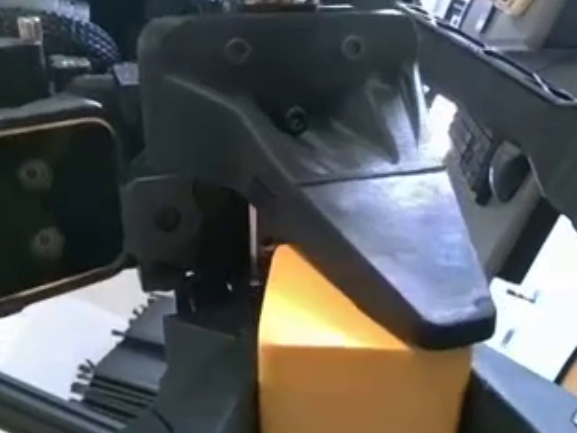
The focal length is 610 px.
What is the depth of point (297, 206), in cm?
10.4
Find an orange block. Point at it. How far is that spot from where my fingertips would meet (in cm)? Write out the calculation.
Where the fingertips would meet: pixel (351, 354), depth ≈ 10.9 cm
Orange block: pixel (359, 392), depth ≈ 8.6 cm
Ahead = object depth - fingertip depth = 8.6 - 10.9 = -2.3 cm
Right of the fingertips ≈ -0.1 cm
Down from the fingertips ≈ 0.2 cm
Straight-line distance = √(ahead² + right² + down²) = √((-2.3)² + (-0.1)² + 0.2²) = 2.3 cm
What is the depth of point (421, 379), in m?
0.085
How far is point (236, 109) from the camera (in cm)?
11.6
